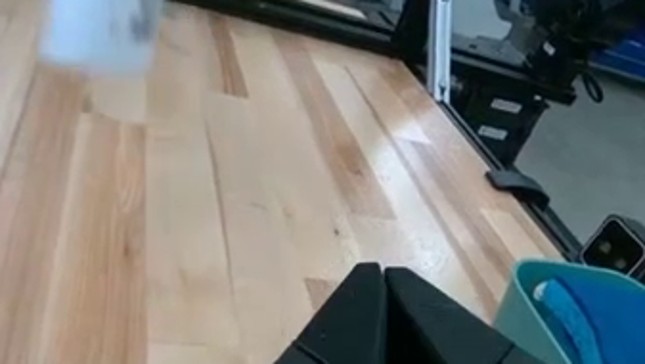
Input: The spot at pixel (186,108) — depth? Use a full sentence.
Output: Looking through the camera, the spot at pixel (186,108) is about 49.1 centimeters away.
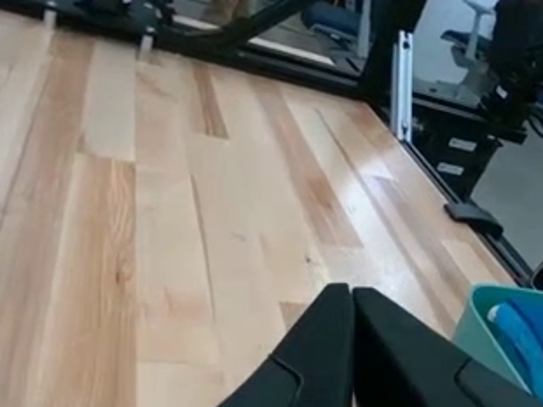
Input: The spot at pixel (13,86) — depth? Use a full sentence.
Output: Looking through the camera, the spot at pixel (13,86) is about 49.9 centimeters away.
